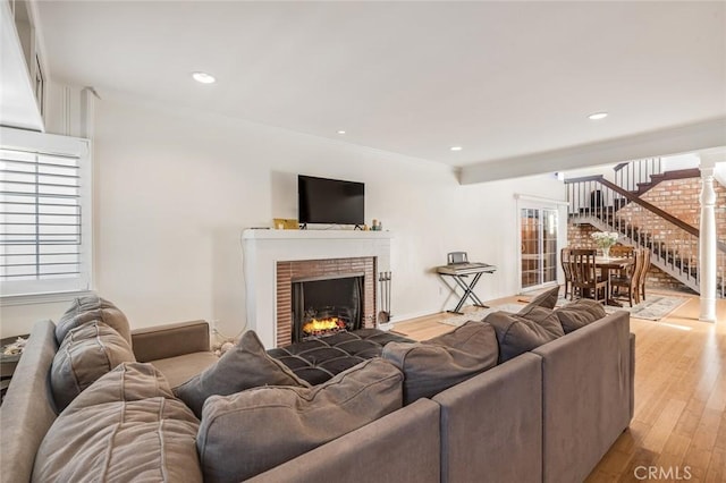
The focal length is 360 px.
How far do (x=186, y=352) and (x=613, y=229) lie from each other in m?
9.61

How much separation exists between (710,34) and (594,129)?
1.85 meters

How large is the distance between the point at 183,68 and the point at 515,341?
2708mm

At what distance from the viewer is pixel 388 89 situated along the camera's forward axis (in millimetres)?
2855

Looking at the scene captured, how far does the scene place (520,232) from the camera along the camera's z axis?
7410 mm

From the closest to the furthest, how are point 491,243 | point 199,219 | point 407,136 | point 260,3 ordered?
point 260,3 → point 199,219 → point 407,136 → point 491,243

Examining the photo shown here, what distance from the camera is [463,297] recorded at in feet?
19.5

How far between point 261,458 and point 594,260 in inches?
263

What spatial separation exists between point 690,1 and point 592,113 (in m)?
1.67

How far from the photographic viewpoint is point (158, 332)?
8.02 feet

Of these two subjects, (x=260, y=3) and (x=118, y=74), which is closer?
(x=260, y=3)

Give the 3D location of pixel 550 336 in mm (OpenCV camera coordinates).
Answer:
(922, 465, 1773)

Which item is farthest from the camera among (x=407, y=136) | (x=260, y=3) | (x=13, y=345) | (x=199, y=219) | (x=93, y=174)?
(x=407, y=136)

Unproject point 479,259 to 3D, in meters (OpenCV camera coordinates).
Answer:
(2.10, 0.32, 6.53)

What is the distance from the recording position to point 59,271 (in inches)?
107

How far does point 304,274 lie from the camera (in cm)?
398

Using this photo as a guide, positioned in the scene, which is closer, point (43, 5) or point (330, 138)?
point (43, 5)

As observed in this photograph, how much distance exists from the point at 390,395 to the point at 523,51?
7.31ft

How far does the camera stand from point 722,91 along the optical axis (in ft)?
9.50

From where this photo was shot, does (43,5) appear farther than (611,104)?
No

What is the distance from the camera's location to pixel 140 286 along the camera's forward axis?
122 inches

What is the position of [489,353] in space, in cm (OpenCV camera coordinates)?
(51, 45, 145)

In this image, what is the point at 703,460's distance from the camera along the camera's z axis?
6.55ft
